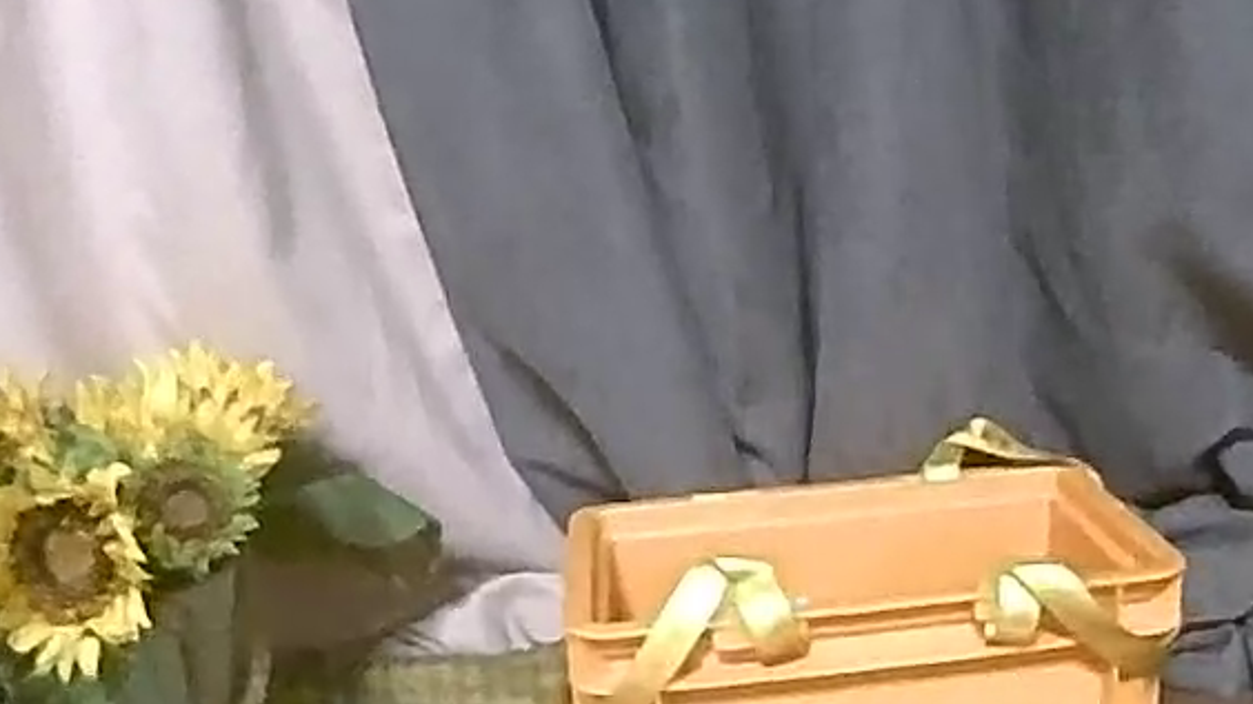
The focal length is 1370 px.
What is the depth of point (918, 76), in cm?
70.7
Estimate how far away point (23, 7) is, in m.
0.718
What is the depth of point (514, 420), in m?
0.864
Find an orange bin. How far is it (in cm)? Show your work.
Pixel: (871, 671)
Endpoints: (571, 701), (1171, 638)
Size in pixels = sqrt((1171 - 571)^2 + (701 - 638)^2) = 603 px
Real size ≈ 27.9 cm
Depth = focal length * real size / size in pixels = 1370 * 27.9 / 603 = 63.4 cm
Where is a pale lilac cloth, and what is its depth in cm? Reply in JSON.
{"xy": [7, 49], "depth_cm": 71.7}
